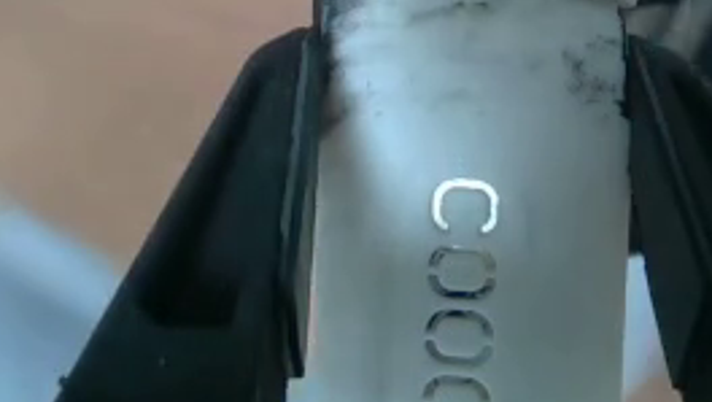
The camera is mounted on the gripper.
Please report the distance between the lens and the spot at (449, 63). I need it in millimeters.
Estimated at 149 millimeters.
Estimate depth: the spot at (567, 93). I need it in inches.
Depth: 5.8 inches.
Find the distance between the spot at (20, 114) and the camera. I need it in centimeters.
Close to 59.9 centimeters.
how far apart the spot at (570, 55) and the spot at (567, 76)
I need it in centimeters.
Roughly 0.4 centimeters.
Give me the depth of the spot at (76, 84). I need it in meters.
The camera is 0.603 meters from the spot at (76, 84).
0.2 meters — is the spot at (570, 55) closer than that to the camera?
yes
